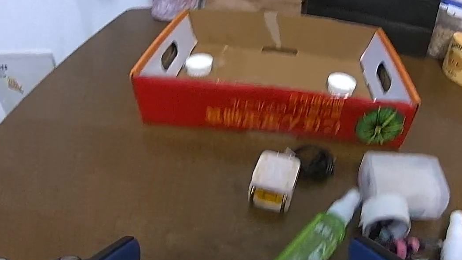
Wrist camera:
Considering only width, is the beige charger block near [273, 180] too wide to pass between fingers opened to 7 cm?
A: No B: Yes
A

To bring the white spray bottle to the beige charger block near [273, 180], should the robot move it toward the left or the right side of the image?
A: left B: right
A

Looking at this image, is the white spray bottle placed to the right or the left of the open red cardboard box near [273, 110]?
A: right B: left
A

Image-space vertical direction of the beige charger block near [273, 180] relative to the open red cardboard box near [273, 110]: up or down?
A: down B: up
A

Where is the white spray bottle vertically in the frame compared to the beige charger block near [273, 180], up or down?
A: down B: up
A

